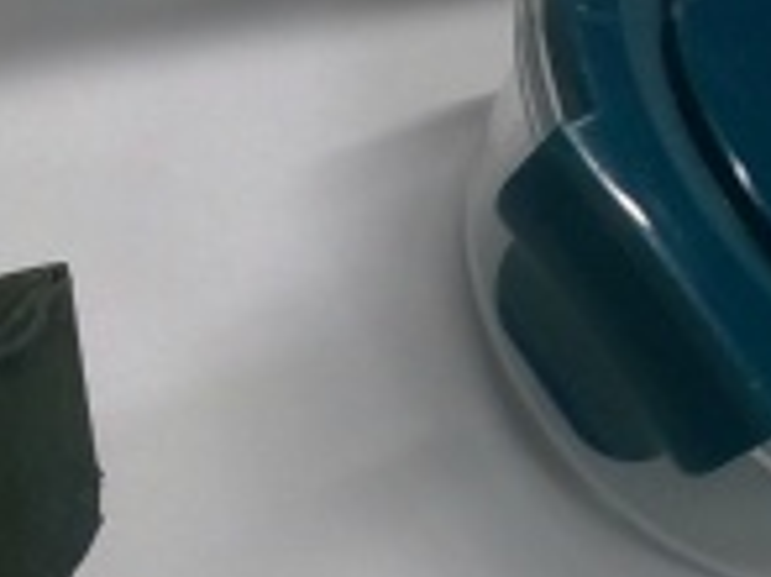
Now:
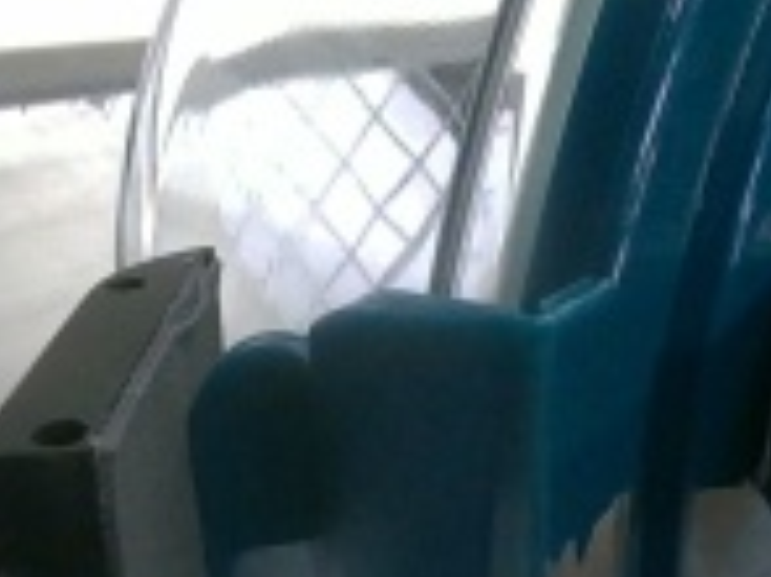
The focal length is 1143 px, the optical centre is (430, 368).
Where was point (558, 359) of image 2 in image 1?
moved
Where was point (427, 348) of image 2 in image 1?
moved
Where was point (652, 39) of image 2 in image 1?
moved
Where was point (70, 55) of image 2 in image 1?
out of view
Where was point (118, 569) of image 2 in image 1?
on the gripper
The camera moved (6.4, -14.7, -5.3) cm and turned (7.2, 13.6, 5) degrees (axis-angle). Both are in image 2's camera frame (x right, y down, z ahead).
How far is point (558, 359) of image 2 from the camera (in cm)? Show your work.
Same point in image 1: it moved, so can't triangulate
Depth ≈ 8.2 cm
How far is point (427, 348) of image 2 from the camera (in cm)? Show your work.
Same point in image 1: it moved, so can't triangulate
Depth ≈ 8.4 cm
